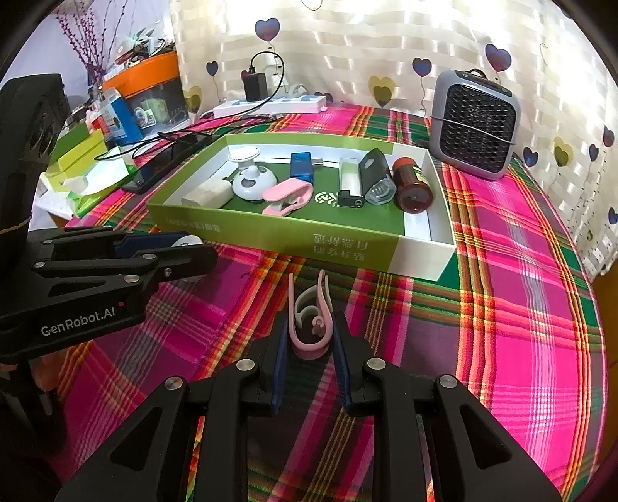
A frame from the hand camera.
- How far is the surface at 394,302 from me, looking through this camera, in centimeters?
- roughly 14.0 cm
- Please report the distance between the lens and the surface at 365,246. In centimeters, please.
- roughly 14.0 cm
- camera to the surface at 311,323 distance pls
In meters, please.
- roughly 0.121 m
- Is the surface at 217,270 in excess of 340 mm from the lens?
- no
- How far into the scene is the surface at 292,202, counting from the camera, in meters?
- roughly 0.191 m
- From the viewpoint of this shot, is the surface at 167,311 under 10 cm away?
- no
